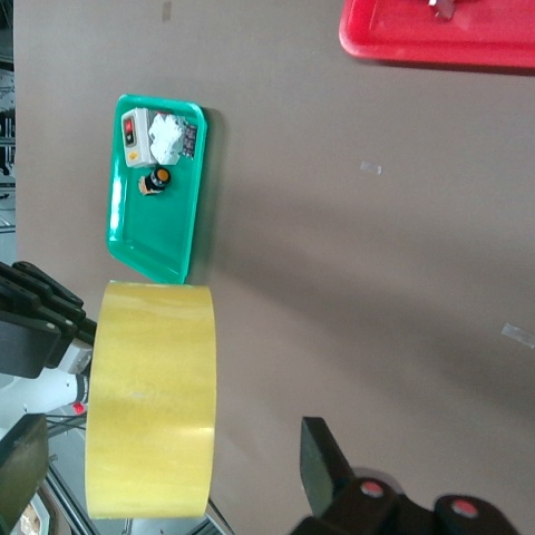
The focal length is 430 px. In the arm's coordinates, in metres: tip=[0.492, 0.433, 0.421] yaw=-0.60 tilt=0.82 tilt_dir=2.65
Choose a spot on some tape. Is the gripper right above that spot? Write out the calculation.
Tape: at (152, 396)
Going straight down, the gripper lands at: (198, 416)
Error right in the image ≈ -0.015 m
Error up in the image ≈ 0.007 m
Image right, in the arm's axes = (cos(yaw), sin(yaw)) = (cos(-0.60), sin(-0.60)) = (0.825, -0.565)
Image up, in the arm's axes = (-sin(yaw), cos(yaw)) = (0.565, 0.825)
Move = error right * image right + error up * image up = -0.015 * (0.825, -0.565) + 0.007 * (0.565, 0.825) = (-0.008, 0.014) m
Goal = tip + move = (0.492, 0.433) + (-0.008, 0.014) = (0.484, 0.447) m
Distance to move = sqrt((-0.008)^2 + 0.014^2) = 0.016 m
Lined up (within 0.02 m)? 0.016 < 0.02, so yes
